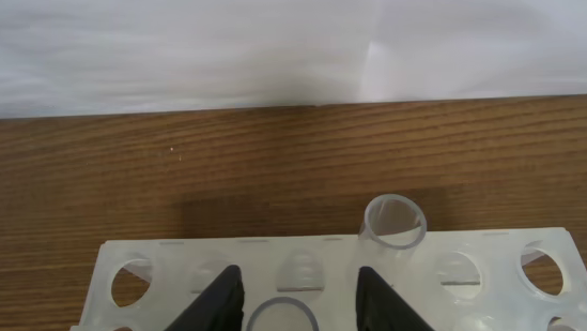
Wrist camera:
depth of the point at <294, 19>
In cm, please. 21.8 centimeters.
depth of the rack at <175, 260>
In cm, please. 13.1 centimeters.
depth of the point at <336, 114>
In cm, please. 28.1 centimeters.
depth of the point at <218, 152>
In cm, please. 26.6 centimeters.
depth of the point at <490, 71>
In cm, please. 26.0 centimeters.
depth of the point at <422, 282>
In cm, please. 12.3 centimeters.
